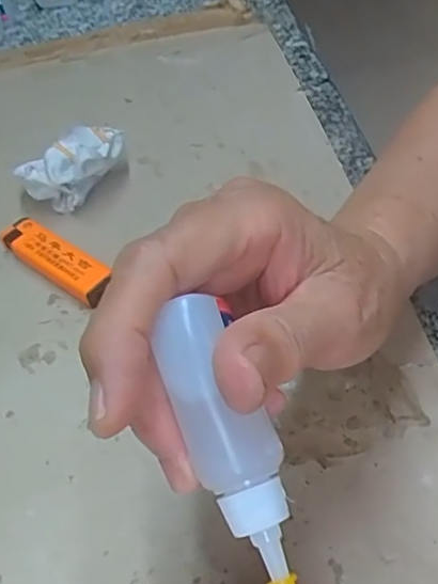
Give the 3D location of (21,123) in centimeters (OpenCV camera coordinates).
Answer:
(-14.9, -12.7, 47.0)

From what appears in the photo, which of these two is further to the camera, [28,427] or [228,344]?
[28,427]

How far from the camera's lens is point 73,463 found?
0.27 metres

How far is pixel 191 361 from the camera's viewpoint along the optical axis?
0.513 ft

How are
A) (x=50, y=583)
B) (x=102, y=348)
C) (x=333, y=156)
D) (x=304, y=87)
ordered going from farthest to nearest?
(x=304, y=87) → (x=333, y=156) → (x=50, y=583) → (x=102, y=348)

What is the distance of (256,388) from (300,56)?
0.42 meters

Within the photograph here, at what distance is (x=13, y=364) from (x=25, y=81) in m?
0.30

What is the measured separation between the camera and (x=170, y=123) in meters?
0.43

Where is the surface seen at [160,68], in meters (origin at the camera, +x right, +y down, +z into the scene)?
(-0.046, -0.179, 0.495)

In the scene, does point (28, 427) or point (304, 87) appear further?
point (304, 87)

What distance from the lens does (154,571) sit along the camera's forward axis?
0.23m

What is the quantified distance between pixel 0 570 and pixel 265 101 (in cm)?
34.9

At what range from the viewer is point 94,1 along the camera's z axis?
628 mm

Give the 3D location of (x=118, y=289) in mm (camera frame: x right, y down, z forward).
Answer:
(-24, 0, 149)

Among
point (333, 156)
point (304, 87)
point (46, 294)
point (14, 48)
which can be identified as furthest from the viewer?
point (14, 48)

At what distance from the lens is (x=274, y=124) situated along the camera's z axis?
1.401 ft

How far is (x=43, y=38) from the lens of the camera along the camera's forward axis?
0.58 m

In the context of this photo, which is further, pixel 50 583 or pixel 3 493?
pixel 3 493

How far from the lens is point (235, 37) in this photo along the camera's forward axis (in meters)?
0.51

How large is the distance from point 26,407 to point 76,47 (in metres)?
0.37

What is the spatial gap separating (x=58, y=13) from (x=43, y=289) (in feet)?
1.30

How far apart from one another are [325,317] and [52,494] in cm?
15.4

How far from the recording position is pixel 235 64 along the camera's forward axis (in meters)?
0.49
